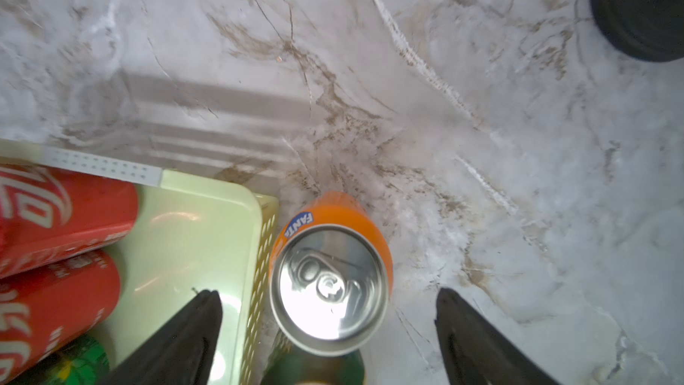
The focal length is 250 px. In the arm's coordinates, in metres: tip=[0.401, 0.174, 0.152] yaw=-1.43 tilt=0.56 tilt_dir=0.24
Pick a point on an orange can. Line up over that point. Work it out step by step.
Orange can: pixel (330, 263)
Going straight down, the gripper lands at: (333, 279)
Offset right in the picture ≈ -0.001 m
Offset up in the picture ≈ 0.006 m
Picture right, in the arm's axes = (cos(yaw), sin(yaw)) = (cos(-1.43), sin(-1.43)) = (0.140, -0.990)
Picture up, in the arm's axes = (-sin(yaw), cos(yaw)) = (0.990, 0.140)
Move = offset right × picture right + offset up × picture up = -0.001 × (0.140, -0.990) + 0.006 × (0.990, 0.140) = (0.006, 0.002) m
New position = tip + move = (0.401, 0.174) + (0.006, 0.002) = (0.407, 0.176) m
Distance to move = √(0.006² + 0.002²) = 0.006 m
Already lined up (within 0.02 m)? 0.006 < 0.02, so yes
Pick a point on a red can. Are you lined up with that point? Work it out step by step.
Red can: pixel (46, 214)
Going straight down, the gripper lands at: (333, 279)
Offset right in the picture ≈ -0.173 m
Offset up in the picture ≈ 0.021 m
Picture right, in the arm's axes = (cos(yaw), sin(yaw)) = (cos(-1.43), sin(-1.43)) = (0.140, -0.990)
Picture up, in the arm's axes = (-sin(yaw), cos(yaw)) = (0.990, 0.140)
Move = offset right × picture right + offset up × picture up = -0.173 × (0.140, -0.990) + 0.021 × (0.990, 0.140) = (-0.003, 0.174) m
New position = tip + move = (0.401, 0.174) + (-0.003, 0.174) = (0.398, 0.348) m
Distance to move = √((-0.003)² + 0.174²) = 0.174 m
Lined up (within 0.02 m)? 0.174 ≥ 0.02, so no
